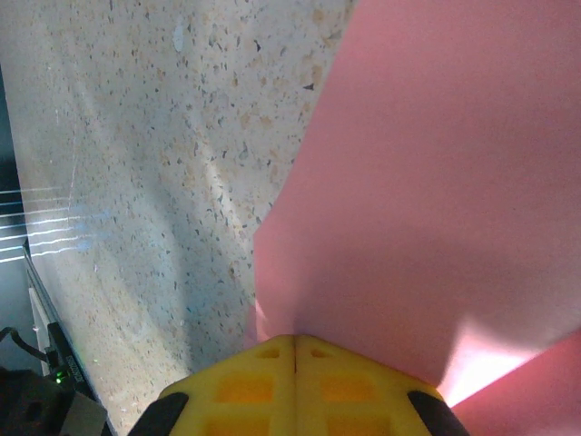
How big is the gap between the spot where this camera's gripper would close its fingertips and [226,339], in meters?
0.04

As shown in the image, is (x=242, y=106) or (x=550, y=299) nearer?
(x=550, y=299)

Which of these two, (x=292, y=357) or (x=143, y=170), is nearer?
(x=292, y=357)

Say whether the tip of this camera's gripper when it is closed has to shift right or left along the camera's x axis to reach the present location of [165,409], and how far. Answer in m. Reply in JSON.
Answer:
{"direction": "left", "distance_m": 0.023}

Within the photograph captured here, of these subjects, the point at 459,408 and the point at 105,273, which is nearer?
the point at 459,408

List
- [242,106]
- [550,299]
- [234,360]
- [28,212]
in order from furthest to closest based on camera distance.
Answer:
[28,212], [242,106], [234,360], [550,299]

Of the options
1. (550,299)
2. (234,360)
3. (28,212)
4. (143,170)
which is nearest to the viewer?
(550,299)

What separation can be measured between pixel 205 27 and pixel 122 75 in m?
0.07

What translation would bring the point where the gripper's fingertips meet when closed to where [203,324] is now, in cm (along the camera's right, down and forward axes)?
(-3.5, 0.5, 4.3)

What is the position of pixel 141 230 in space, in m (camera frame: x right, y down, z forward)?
(-0.072, 0.004, 0.169)

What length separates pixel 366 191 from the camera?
0.235 feet

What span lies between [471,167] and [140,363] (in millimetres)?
211

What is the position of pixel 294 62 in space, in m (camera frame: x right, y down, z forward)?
(0.001, -0.037, 0.081)

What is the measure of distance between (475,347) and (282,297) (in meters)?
0.05

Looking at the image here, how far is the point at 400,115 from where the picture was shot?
0.06 metres

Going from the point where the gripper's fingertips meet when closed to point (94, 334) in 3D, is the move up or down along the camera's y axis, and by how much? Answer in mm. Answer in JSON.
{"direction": "down", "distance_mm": 56}

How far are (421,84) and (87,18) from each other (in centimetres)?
18.9

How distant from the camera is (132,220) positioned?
0.17m

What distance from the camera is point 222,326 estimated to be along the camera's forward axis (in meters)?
0.13

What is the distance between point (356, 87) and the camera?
0.230ft

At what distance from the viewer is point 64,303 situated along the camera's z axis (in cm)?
36.4

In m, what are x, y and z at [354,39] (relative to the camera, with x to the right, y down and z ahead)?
(0.012, -0.035, 0.069)

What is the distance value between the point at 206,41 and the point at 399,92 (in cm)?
6.8

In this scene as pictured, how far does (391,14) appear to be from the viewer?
0.06m

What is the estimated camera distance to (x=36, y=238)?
437 millimetres

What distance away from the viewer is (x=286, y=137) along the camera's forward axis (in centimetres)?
8.7

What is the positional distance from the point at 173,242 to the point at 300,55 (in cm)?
9.4
